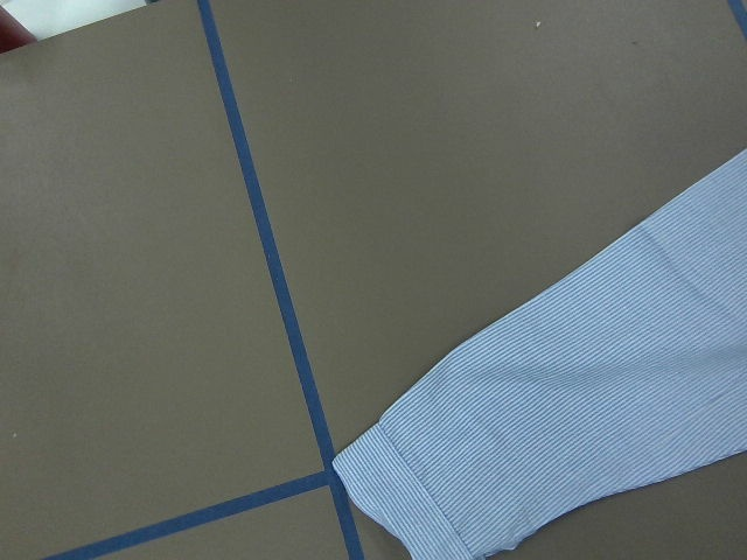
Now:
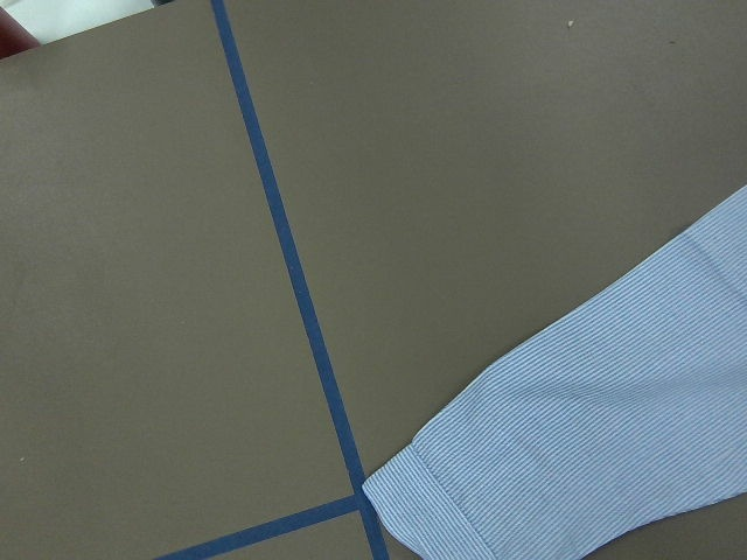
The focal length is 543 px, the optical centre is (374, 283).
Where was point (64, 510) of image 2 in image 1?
[54, 481]
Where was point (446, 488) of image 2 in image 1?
[410, 463]
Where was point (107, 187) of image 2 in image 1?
[96, 178]
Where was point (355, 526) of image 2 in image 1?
[325, 500]
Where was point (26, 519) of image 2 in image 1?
[18, 489]
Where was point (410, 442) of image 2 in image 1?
[377, 422]
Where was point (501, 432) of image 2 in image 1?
[462, 412]
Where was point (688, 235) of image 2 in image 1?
[642, 227]
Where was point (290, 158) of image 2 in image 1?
[268, 152]
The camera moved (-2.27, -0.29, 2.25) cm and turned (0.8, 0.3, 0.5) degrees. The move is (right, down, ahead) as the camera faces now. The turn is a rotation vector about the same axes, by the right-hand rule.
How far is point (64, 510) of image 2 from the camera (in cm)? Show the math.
In image 1: (54, 481)
Lens distortion: small
With the camera's turn undone = (54, 481) rotated by (-0.8, -0.3, -0.5) degrees = (50, 493)
Parallax in y = 493 - 510 = -17 px
Pixels from centre = 493 - 283 = 210 px
Depth = (focal length * move down - pixels from centre * move ahead) / parallax = (543 * (-0.29) - 210 * 2.25) / (-17) = (-157.47 - 472.5) / (-17) = -629.97 / (-17) = 37.1 cm
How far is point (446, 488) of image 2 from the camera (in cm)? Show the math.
In image 1: (410, 463)
Lens distortion: small
With the camera's turn undone = (410, 463) rotated by (-0.8, -0.3, -0.5) degrees = (409, 471)
Parallax in x = 409 - 446 = -37 px
Pixels from centre = 409 - 374 = 35 px
Depth = (focal length * move right - pixels from centre * move ahead) / parallax = (543 * (-2.27) - 35 * 2.25) / (-37) = (-1232.61 - 78.75) / (-37) = -1311.36 / (-37) = 35.4 cm
